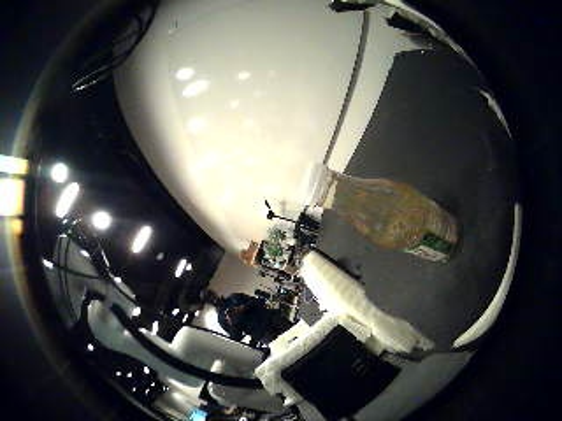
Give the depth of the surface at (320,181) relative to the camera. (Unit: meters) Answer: I'd estimate 0.102 m.
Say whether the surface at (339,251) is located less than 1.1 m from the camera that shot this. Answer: Yes.
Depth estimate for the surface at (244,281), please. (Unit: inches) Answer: Roughly 192.0 in.
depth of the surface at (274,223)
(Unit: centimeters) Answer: The surface at (274,223) sits about 187.0 cm away.
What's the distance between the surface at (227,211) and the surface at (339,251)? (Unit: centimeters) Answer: About 195.4 cm apart.
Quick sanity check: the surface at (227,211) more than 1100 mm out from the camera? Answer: Yes.
